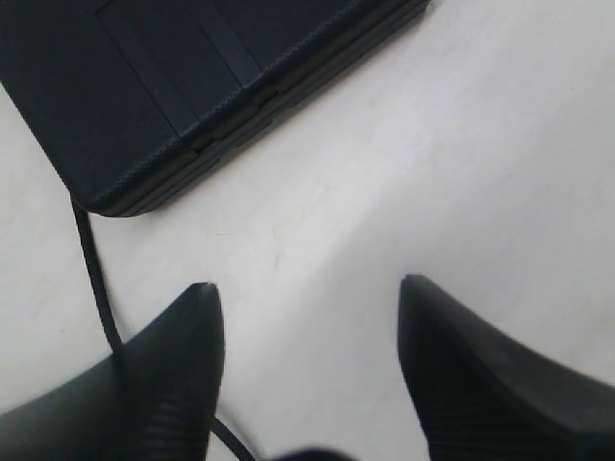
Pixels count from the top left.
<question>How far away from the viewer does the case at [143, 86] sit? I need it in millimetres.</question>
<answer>Approximately 221mm.</answer>
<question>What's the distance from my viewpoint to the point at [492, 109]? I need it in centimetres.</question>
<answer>I'd say 24.9cm.</answer>
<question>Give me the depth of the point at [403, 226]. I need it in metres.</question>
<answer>0.255m from the camera.</answer>
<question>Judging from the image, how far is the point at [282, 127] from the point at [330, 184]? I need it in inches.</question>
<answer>I'd say 1.7in.</answer>
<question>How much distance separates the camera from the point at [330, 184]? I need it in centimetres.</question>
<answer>About 26.4cm from the camera.</answer>
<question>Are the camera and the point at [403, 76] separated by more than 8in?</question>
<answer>yes</answer>
